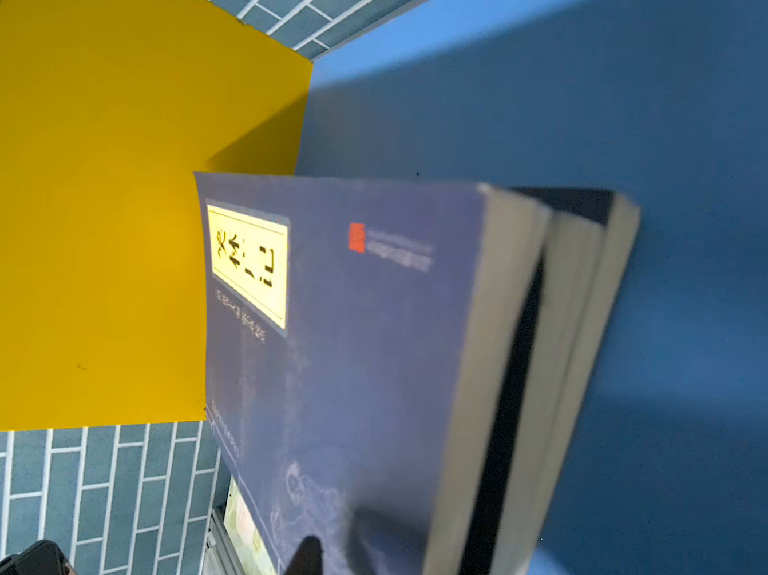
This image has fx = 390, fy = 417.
Distance to the camera of the blue cover near (x=331, y=395), compared with the yellow title label near (x=247, y=240): closer.
In the camera's frame, moving the book near (x=407, y=307) to where the yellow title label near (x=247, y=240) is takes 5.4cm left, 2.9cm up and 7.7cm forward.
The vertical direction in the picture that takes the blue cover near (x=331, y=395) to the yellow title label near (x=247, y=240) is up.
